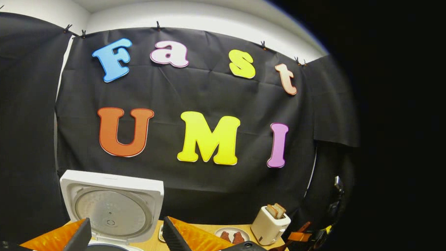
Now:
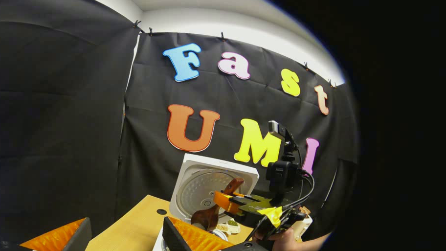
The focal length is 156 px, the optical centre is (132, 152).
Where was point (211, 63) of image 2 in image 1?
[143, 56]
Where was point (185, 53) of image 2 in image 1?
[114, 50]
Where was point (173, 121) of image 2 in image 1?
[103, 125]
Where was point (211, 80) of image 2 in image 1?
[144, 74]
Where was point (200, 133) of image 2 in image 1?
[134, 135]
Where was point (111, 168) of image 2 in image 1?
[52, 181]
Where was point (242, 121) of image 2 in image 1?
[183, 115]
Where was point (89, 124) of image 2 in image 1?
[18, 141]
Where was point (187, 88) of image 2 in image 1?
[117, 88]
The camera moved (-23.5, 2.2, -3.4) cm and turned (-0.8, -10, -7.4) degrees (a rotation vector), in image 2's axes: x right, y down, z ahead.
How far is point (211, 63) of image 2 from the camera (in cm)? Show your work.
In image 1: (143, 56)
Lens distortion: too large to triangulate
Estimated depth ≈ 77.4 cm
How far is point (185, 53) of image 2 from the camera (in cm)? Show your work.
In image 1: (114, 50)
Lens distortion: too large to triangulate
Estimated depth ≈ 82.3 cm
